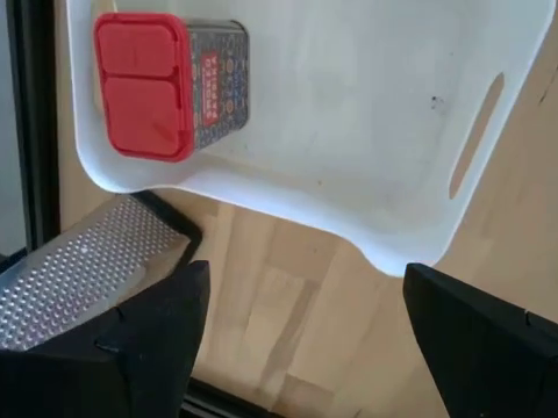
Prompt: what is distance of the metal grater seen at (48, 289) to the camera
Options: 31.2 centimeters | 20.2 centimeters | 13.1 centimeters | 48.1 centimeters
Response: 20.2 centimeters

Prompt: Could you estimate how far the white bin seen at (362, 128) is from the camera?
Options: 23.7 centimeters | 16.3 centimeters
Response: 23.7 centimeters

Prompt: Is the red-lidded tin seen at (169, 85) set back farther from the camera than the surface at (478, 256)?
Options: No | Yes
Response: No

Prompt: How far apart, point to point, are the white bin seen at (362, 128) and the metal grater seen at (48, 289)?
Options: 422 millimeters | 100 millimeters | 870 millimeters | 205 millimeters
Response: 205 millimeters

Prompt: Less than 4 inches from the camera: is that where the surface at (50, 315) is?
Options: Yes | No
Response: No

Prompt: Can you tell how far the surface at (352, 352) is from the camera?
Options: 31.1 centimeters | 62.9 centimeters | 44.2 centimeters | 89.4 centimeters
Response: 31.1 centimeters

